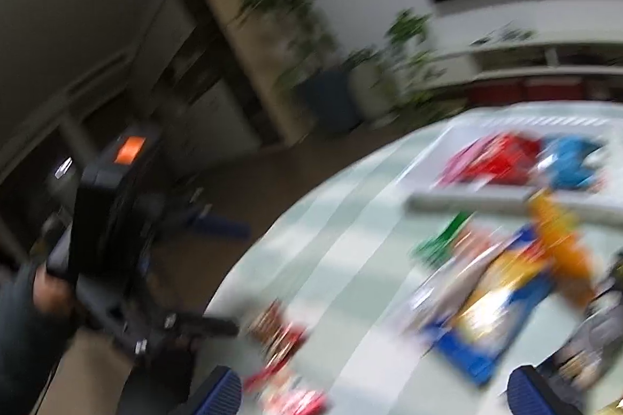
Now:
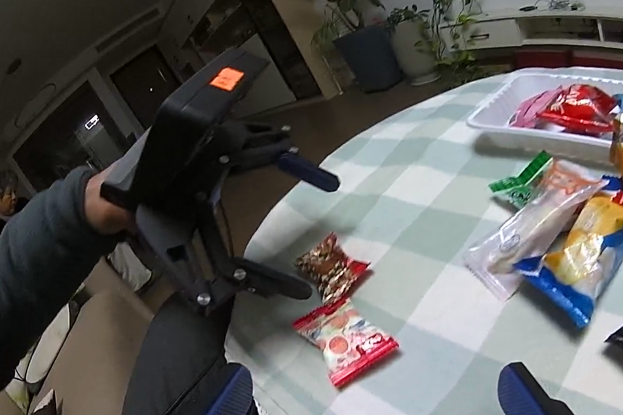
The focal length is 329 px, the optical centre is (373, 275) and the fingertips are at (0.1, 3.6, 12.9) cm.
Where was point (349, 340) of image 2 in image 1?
[287, 398]
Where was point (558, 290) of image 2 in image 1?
[462, 348]
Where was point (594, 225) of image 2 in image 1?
[500, 283]
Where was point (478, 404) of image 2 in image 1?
out of view
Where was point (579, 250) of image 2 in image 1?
[483, 308]
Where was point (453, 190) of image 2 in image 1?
[383, 252]
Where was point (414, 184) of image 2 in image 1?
[348, 248]
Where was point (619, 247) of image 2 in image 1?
[529, 298]
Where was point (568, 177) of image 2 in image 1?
[482, 235]
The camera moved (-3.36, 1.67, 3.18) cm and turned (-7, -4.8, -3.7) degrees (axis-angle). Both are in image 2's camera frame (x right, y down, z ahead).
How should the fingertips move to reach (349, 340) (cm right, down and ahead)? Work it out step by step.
Match in image 1: (287, 398)
Lens distortion: too large to triangulate
Depth by eye ~ 20.2 cm
Right of the camera = (x - centre x) * depth / focal length = (349 - 373) * 20.2 / 329 = -1.5 cm
Down from the camera = (y - centre y) * depth / focal length = (340 - 275) * 20.2 / 329 = 4.0 cm
From the fingertips = (right, down, depth) - fingertips = (-1.5, 4.0, 20.2) - (0.1, 3.6, 12.9) = (-1.6, 0.4, 7.3) cm
Is that point where the fingertips would close? no
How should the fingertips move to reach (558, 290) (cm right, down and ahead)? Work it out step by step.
Match in image 1: (462, 348)
Lens distortion: too large to triangulate
Depth by eye ~ 16.1 cm
Right of the camera ~ 10.3 cm
Down from the camera ~ 0.9 cm
From the fingertips = (right, down, depth) - fingertips = (10.3, 0.9, 16.1) - (0.1, 3.6, 12.9) = (10.2, -2.7, 3.2) cm
Is that point where the fingertips would close? no
